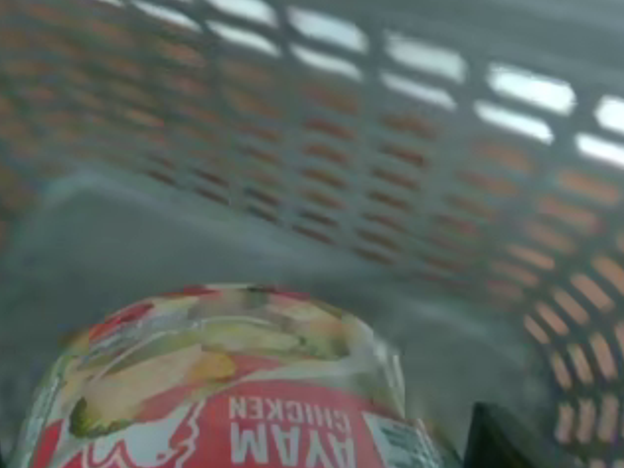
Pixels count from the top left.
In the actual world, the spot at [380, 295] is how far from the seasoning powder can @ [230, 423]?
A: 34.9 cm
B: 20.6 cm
A

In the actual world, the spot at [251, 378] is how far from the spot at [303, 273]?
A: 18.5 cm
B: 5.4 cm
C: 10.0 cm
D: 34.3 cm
D

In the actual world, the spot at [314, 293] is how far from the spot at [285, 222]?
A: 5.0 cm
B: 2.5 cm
A

